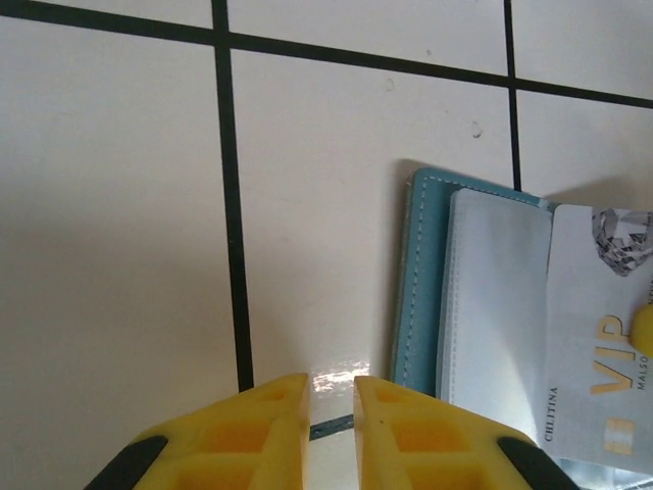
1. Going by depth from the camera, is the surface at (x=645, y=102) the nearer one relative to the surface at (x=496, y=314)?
no
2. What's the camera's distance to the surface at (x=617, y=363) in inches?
5.2 inches
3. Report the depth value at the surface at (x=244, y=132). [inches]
3.8 inches
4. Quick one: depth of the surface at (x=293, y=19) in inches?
4.1 inches
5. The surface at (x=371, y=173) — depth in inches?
4.5 inches
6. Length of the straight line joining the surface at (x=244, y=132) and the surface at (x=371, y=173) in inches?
1.5 inches
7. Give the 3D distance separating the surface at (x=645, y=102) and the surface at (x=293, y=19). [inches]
6.5 inches
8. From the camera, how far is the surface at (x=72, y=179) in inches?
3.2 inches
